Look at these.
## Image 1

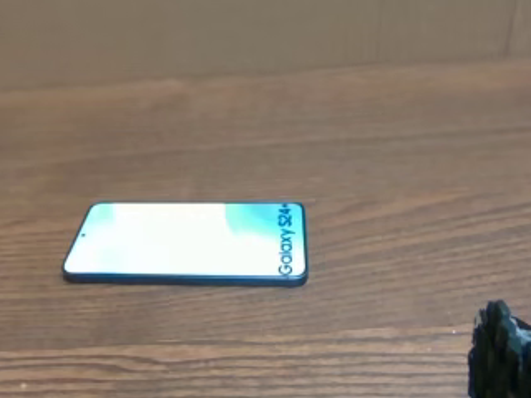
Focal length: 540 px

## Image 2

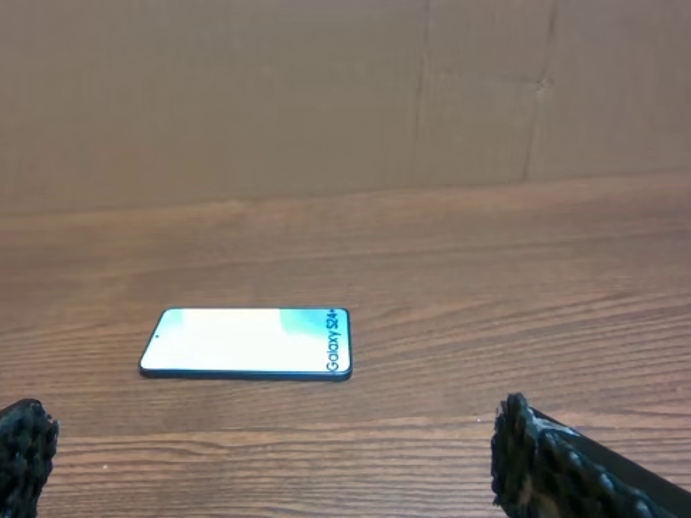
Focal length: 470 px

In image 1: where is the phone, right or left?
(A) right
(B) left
(B) left
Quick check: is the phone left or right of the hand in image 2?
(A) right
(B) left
(B) left
